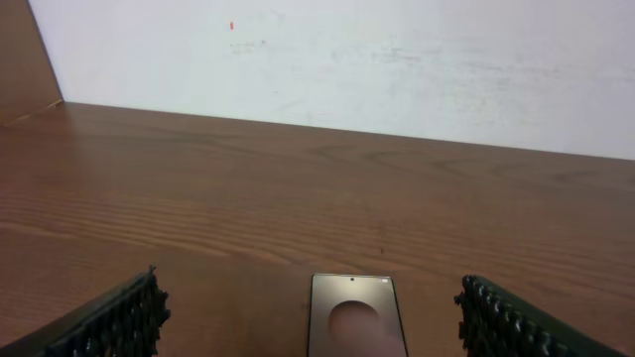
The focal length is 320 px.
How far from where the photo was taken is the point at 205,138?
535 millimetres

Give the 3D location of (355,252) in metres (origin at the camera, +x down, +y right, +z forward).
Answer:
(0.078, 0.038, 0.340)

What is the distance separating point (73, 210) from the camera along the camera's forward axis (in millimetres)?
356

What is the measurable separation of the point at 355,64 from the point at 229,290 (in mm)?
417

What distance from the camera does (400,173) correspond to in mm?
488

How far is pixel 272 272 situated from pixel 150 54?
473 millimetres

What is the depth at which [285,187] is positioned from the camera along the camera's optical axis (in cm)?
43.1

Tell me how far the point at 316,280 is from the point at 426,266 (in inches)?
4.61

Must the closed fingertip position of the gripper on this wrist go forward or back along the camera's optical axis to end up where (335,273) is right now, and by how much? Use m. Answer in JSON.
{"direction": "forward", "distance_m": 0.217}

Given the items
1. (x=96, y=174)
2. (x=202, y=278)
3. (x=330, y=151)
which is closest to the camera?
(x=202, y=278)

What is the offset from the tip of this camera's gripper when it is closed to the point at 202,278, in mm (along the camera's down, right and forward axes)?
(58, -107, 200)

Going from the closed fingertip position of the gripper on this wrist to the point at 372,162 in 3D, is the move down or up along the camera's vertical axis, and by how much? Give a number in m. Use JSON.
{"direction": "up", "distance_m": 0.060}

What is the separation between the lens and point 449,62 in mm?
536

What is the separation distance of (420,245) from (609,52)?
0.475 meters

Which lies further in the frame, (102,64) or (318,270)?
(102,64)

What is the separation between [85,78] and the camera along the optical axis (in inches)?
23.39

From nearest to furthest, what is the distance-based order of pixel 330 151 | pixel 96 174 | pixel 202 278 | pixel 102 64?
pixel 202 278, pixel 96 174, pixel 330 151, pixel 102 64

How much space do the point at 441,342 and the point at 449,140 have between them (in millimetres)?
430

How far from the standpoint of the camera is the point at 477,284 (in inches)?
3.44

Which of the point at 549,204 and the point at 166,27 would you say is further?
the point at 166,27

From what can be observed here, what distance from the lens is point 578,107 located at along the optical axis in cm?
56.0

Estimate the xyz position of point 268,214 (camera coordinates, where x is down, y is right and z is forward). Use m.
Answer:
(0.042, -0.061, 0.380)

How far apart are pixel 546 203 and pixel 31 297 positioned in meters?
0.591

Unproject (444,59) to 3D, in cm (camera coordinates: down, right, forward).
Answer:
(-19.8, 20.6, 53.5)

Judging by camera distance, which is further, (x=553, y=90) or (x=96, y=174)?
(x=553, y=90)

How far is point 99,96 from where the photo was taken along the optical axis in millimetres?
610

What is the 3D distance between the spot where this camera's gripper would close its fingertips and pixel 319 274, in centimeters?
22.3
